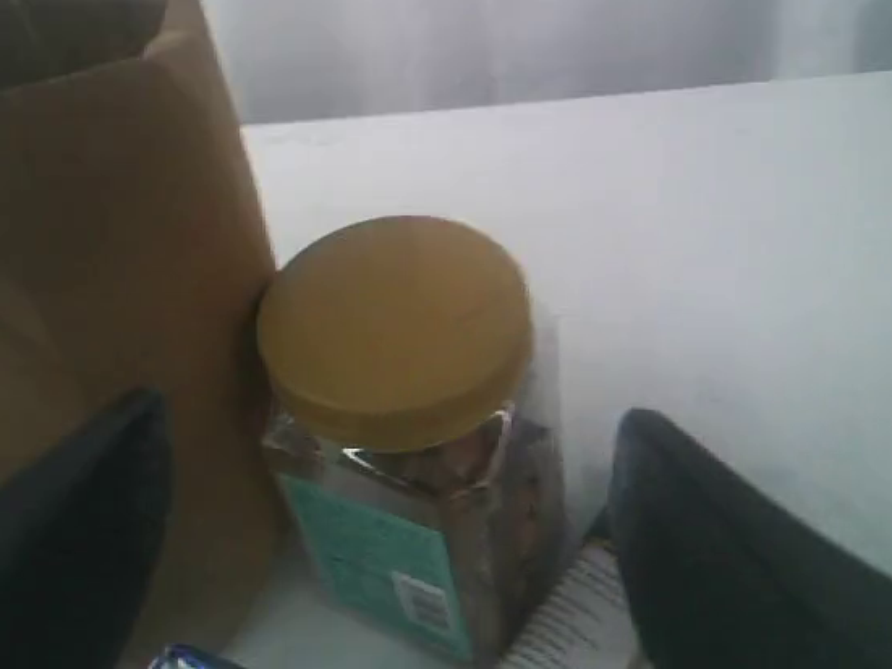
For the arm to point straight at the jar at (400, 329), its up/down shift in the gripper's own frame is 4.9 cm down.
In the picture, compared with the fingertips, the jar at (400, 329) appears higher.
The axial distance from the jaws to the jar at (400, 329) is 14.2 cm.
